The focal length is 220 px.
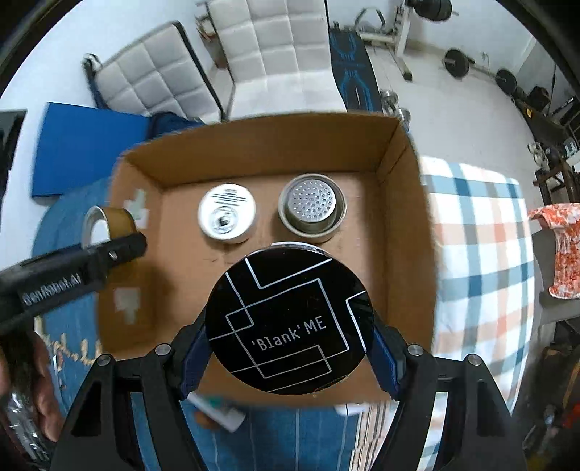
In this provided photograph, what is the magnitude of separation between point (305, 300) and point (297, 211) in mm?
143

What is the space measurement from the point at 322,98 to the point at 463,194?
24.47 inches

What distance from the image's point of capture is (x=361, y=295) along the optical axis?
0.285ft

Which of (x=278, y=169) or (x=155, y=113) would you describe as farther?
(x=155, y=113)

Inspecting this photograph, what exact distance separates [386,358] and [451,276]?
0.783 feet

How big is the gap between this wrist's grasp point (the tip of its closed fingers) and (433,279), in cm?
11.3

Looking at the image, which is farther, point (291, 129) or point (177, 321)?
point (177, 321)

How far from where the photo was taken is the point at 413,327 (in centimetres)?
16.9

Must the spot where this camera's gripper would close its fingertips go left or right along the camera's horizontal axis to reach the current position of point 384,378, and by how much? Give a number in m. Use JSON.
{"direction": "right", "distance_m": 0.038}

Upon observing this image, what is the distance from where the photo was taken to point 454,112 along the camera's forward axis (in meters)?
1.04

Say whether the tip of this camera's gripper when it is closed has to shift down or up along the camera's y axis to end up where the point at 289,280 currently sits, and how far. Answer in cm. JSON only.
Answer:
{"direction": "up", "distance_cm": 2.3}

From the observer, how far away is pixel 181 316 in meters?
0.27

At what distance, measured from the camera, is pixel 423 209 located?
161mm

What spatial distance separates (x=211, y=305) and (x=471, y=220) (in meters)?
0.34

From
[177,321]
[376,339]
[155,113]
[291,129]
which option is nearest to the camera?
[376,339]

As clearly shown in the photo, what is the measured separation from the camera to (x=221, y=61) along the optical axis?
62.6cm

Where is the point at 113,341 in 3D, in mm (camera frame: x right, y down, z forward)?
(-215, 119, 192)

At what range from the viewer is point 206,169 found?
0.881ft

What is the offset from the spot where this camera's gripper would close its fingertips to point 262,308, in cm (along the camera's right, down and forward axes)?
(-1.2, -1.1, -4.1)

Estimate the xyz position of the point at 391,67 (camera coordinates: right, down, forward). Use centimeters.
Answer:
(77.9, -134.7, 114.9)

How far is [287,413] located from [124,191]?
0.36 meters

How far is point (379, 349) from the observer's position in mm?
82

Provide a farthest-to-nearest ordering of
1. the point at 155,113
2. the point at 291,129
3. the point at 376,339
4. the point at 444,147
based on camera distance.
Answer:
the point at 444,147
the point at 155,113
the point at 291,129
the point at 376,339

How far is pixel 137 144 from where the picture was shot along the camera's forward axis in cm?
58.8

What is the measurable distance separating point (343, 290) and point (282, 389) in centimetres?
5.9

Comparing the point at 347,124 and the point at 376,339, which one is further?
the point at 347,124

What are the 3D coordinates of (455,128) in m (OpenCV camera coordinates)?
(1.109, -0.776, 1.020)
